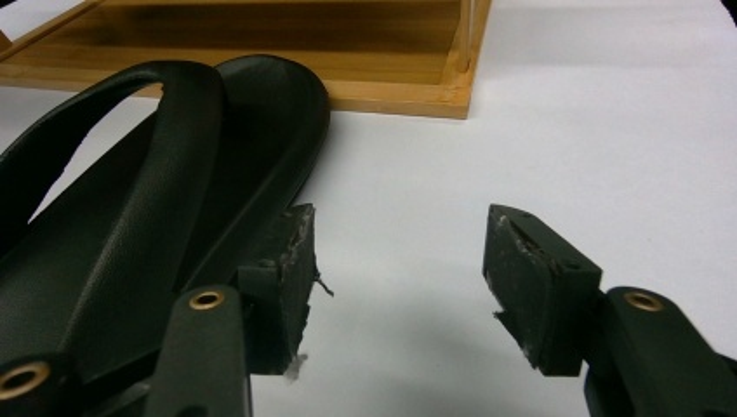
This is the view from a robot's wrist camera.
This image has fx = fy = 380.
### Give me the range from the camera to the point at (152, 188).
136 millimeters

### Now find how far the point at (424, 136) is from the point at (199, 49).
228 millimeters

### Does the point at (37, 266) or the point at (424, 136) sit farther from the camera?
the point at (424, 136)

